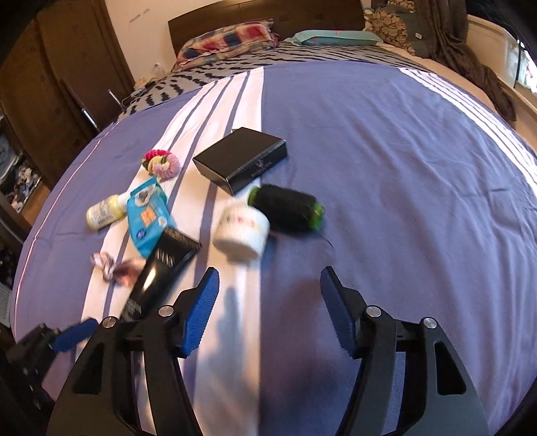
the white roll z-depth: 12.4 cm
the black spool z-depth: 13.9 cm
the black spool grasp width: 3.3 cm
